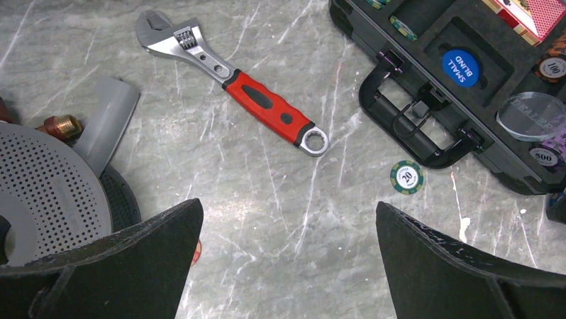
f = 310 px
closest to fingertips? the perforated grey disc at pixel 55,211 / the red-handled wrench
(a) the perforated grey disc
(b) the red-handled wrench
(a)
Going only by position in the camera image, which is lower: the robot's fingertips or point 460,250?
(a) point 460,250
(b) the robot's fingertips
(a)
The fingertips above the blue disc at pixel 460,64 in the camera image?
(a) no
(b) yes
(a)
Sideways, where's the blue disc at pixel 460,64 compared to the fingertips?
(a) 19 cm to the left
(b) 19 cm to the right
(b)
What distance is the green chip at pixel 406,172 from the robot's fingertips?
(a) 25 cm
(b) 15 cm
(a)
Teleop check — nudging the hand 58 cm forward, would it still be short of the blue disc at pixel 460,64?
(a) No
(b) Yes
(a)
